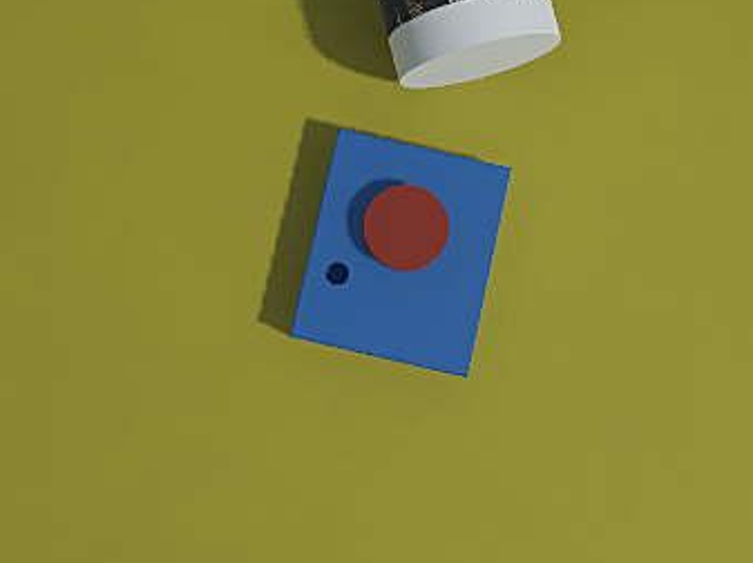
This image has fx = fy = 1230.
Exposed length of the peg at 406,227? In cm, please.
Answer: 0.7
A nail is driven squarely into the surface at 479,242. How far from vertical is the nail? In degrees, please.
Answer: 0
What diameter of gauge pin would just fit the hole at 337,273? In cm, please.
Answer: 0.8
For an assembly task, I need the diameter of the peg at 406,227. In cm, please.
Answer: 2.9
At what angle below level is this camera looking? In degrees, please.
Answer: 85
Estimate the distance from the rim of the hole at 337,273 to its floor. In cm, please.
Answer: 0.8
